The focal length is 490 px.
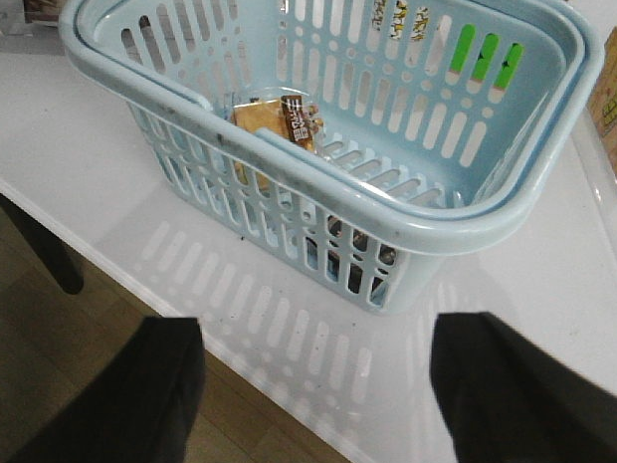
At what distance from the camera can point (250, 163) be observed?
265mm

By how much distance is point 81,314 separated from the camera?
1226 mm

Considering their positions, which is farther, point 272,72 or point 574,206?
point 272,72

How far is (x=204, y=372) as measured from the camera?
0.11 meters

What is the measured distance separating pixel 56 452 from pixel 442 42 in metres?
0.41

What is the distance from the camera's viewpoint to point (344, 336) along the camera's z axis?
39.3 cm

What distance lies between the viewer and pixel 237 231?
0.43 metres

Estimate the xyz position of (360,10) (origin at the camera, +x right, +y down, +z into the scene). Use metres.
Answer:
(0.044, -0.188, 0.415)

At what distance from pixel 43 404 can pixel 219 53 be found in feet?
3.27

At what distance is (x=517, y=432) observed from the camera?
0.252ft

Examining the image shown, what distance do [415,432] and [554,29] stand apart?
0.968 feet

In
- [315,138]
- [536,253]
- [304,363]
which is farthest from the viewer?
[315,138]

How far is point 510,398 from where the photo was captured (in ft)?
0.27

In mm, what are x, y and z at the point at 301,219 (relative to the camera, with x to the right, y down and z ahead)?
(-5, -8, 329)

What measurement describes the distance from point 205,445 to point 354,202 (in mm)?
960

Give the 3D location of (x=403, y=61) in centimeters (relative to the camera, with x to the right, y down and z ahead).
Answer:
(8.1, -14.5, 41.4)

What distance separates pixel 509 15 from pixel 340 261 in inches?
8.33

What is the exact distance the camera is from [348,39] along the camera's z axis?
1.423 feet

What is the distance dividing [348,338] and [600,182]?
0.30 m

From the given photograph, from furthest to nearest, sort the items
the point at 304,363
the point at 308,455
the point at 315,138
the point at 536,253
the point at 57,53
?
the point at 308,455 > the point at 57,53 > the point at 315,138 > the point at 536,253 > the point at 304,363

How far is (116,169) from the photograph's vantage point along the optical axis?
479 mm

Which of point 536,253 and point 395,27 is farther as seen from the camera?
point 536,253

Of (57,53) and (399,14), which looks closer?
(399,14)
